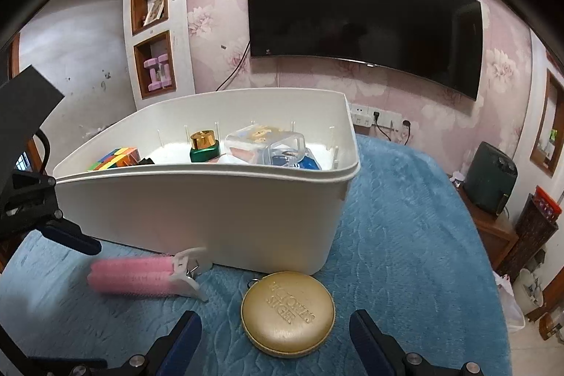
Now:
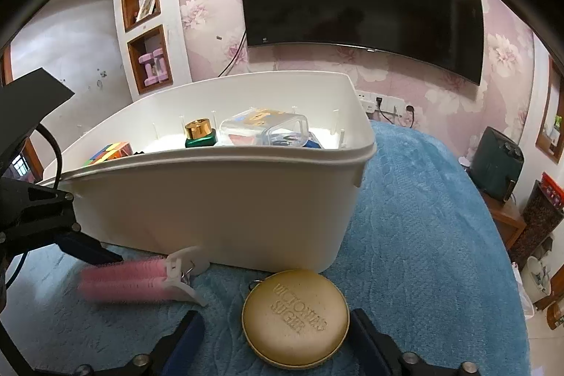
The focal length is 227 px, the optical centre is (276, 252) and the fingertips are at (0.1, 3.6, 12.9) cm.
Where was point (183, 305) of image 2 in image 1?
[186, 300]
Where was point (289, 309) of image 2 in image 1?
[282, 303]
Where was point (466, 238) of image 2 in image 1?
[448, 247]
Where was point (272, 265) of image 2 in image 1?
[268, 267]
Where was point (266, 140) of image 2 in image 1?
[266, 155]
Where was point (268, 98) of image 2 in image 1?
[269, 113]
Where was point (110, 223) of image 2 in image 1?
[117, 223]
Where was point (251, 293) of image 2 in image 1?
[249, 290]
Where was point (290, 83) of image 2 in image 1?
[290, 100]
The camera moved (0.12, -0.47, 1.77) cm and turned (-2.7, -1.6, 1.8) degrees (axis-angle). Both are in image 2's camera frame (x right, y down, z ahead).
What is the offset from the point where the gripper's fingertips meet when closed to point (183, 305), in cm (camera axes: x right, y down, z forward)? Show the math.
Same point in image 1: (186, 300)
Lens distortion: small
Without the rotation = (186, 300) rotated by (2.7, 1.6, -1.8) degrees = (195, 291)
Shift in y = 291 - 305 = -14 px
Pixels from centre = 291 - 252 = 39 px
Depth = (focal length · move down - pixels from centre · move ahead) / shift = (227 · (-0.47) - 39 · 1.77) / (-14) = (-106.69 - 69.03) / (-14) = -175.72 / (-14) = 12.6 cm
Right of the camera ≈ -5.6 cm
Down from the camera ≈ 3.2 cm
From the fingertips = (right, down, depth) - fingertips = (-5.6, 3.2, 12.6) - (0.1, 3.6, 12.9) = (-5.7, -0.4, -0.3) cm
Would the fingertips close on that exact spot? no
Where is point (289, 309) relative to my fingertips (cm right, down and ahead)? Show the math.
Same point in image 1: (282, 303)
Lens distortion: small
Without the rotation = (282, 303) rotated by (2.7, 1.6, -1.8) degrees = (290, 292)
Shift in y = 292 - 309 = -17 px
Pixels from centre = 292 - 252 = 40 px
Depth = (focal length · move down - pixels from centre · move ahead) / shift = (227 · (-0.47) - 40 · 1.77) / (-17) = (-106.69 - 70.8) / (-17) = -177.49 / (-17) = 10.4 cm
Right of the camera = (x - centre x) · depth / focal length = (289 - 276) · 10.4 / 227 = 0.6 cm
Down from the camera = (y - centre y) · depth / focal length = (309 - 252) · 10.4 / 227 = 2.6 cm
From the fingertips = (right, down, depth) - fingertips = (0.6, 2.6, 10.4) - (0.1, 3.6, 12.9) = (0.5, -1.0, -2.5) cm
Would the fingertips close on that exact spot? maybe
